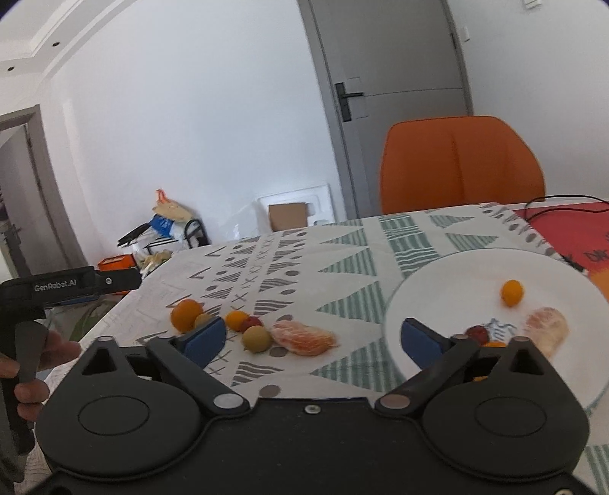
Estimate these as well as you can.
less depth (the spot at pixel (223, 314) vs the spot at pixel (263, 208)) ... The spot at pixel (223, 314).
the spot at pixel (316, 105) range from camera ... 1.48 meters.
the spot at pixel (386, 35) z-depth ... 1.23 meters.
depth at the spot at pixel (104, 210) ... 1.98 meters.
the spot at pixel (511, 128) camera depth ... 0.59 meters.
